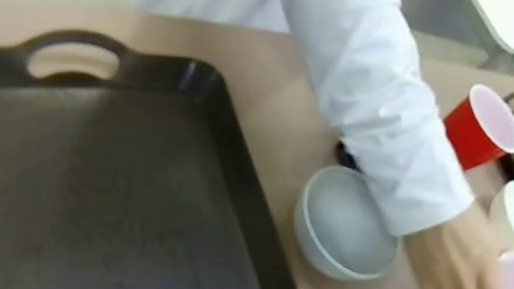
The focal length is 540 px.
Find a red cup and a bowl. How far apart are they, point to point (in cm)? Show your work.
Red cup: at (484, 132), depth ≈ 63.2 cm
Bowl: at (345, 240), depth ≈ 54.8 cm
Gap in the image plane ≈ 20.7 cm
Depth gap = 63.2 − 54.8 = 8.4 cm
Straight-line distance = √(gap in the image plane² + depth gap²) = √(20.7² + 8.4²) = 22.3 cm
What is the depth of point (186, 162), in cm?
46.8
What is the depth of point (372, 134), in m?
0.426
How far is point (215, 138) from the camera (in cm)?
49.8
